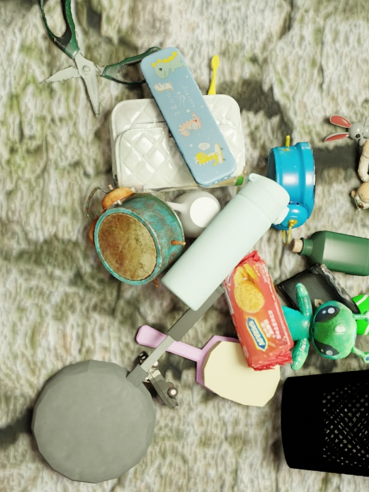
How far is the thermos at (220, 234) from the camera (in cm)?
86.1
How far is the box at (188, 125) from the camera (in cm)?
86.5
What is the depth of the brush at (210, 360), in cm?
95.1
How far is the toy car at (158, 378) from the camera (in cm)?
93.1
